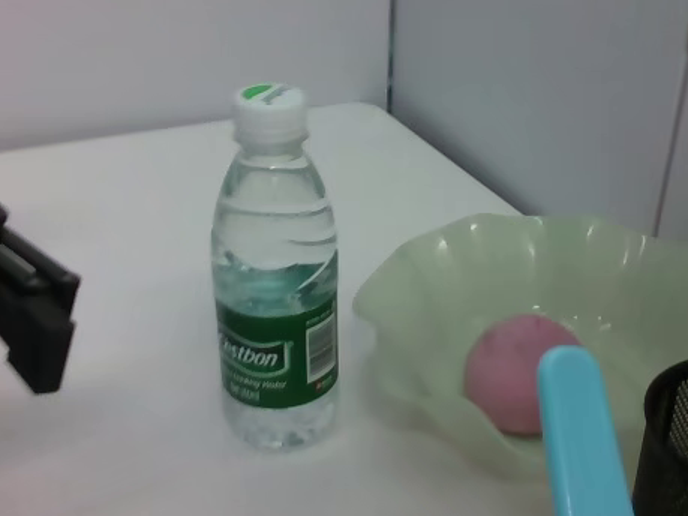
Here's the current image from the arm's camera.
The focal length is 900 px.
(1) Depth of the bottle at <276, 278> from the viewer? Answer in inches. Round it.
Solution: 16 in
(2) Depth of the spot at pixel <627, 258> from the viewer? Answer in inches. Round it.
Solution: 21 in
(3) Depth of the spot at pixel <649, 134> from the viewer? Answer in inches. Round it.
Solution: 21 in
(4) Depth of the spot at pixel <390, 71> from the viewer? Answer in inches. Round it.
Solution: 35 in
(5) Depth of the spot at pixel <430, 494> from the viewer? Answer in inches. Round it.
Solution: 17 in
